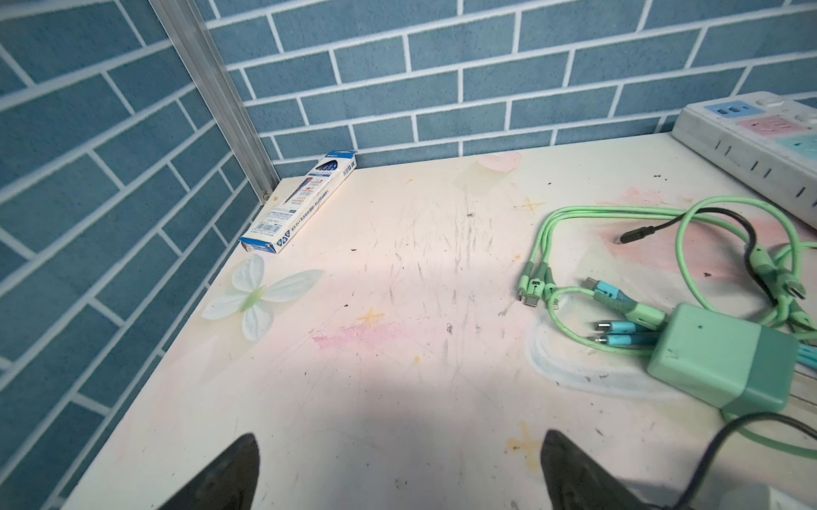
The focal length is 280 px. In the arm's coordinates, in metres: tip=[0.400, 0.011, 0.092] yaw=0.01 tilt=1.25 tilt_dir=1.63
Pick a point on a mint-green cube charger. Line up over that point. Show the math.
Mint-green cube charger: pixel (724, 358)
Going straight down, the gripper lands at: (418, 499)
Error right in the picture: about 0.162 m
Error up in the picture: about 0.044 m
Picture right, in the arm's axes = (cos(yaw), sin(yaw)) = (cos(0.01), sin(0.01)) = (1.000, 0.010)
Picture up, in the arm's axes = (-sin(yaw), cos(yaw)) = (-0.010, 1.000)
Move = error right * picture right + error up * picture up = 0.162 * (1.000, 0.010) + 0.044 * (-0.010, 1.000) = (0.162, 0.046) m
Goal = tip + move = (0.400, 0.011) + (0.162, 0.046) = (0.562, 0.057) m
Length of the move = sqrt(0.162^2 + 0.046^2) = 0.168 m
Lined up already (within 0.02 m)? 0.168 >= 0.02, so no
